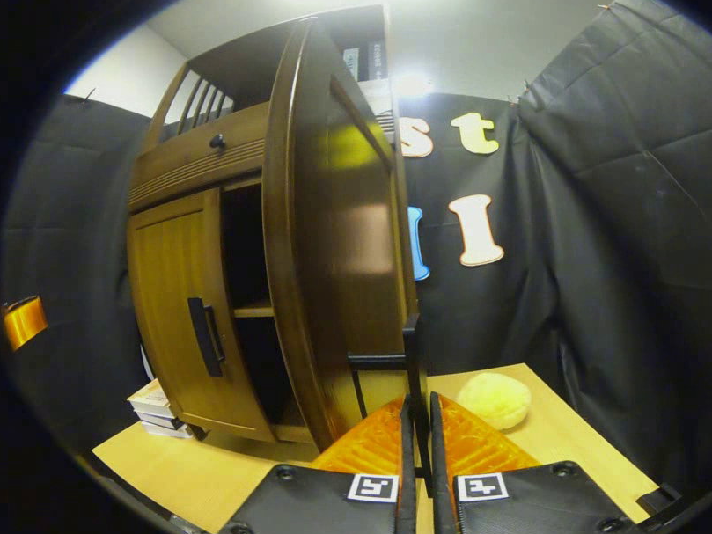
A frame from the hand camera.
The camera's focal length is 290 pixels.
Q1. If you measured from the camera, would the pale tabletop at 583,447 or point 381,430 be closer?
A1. Point 381,430

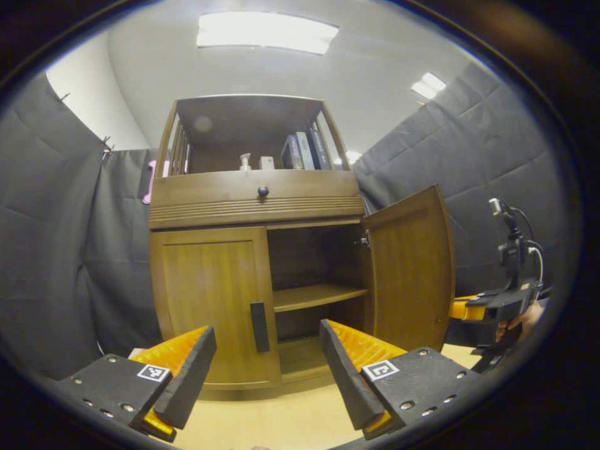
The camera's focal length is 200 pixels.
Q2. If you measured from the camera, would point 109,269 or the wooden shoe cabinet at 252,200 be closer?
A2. The wooden shoe cabinet at 252,200

